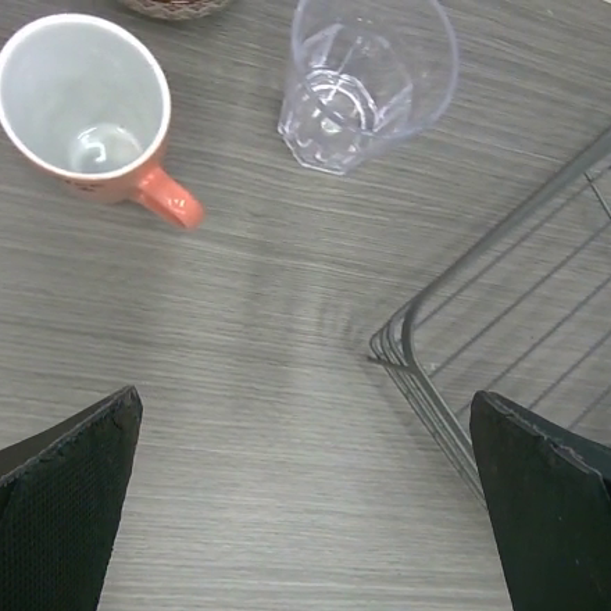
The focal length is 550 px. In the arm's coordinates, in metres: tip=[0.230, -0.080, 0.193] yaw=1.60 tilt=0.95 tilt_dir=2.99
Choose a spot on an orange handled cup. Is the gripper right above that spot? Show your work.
Orange handled cup: at (79, 90)
Spot straight below the gripper: (238, 382)
Gap right in the picture ≈ -0.083 m
Gap up in the picture ≈ 0.143 m
Picture right, in the arm's axes = (cos(yaw), sin(yaw)) = (cos(1.60), sin(1.60)) = (-0.029, 1.000)
Picture up, in the arm's axes = (-sin(yaw), cos(yaw)) = (-1.000, -0.029)
Move = gap right · picture right + gap up · picture up = -0.083 · (-0.029, 1.000) + 0.143 · (-1.000, -0.029) = (-0.141, -0.087) m
Target = tip + move = (0.230, -0.080) + (-0.141, -0.087) = (0.089, -0.167) m
Distance to move = √((-0.141)² + (-0.087)²) = 0.166 m
Lined up (within 0.02 m)? 0.166 ≥ 0.02, so no
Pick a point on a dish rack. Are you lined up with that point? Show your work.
Dish rack: at (607, 306)
Spot straight below the gripper: (238, 382)
Gap right in the picture ≈ 0.262 m
Gap up in the picture ≈ 0.051 m
Picture right, in the arm's axes = (cos(yaw), sin(yaw)) = (cos(1.60), sin(1.60)) = (-0.029, 1.000)
Picture up, in the arm's axes = (-sin(yaw), cos(yaw)) = (-1.000, -0.029)
Move = gap right · picture right + gap up · picture up = 0.262 · (-0.029, 1.000) + 0.051 · (-1.000, -0.029) = (-0.059, 0.261) m
Target = tip + move = (0.230, -0.080) + (-0.059, 0.261) = (0.171, 0.181) m
Distance to move = √((-0.059)² + 0.261²) = 0.268 m
Lined up (within 0.02 m)? 0.268 ≥ 0.02, so no
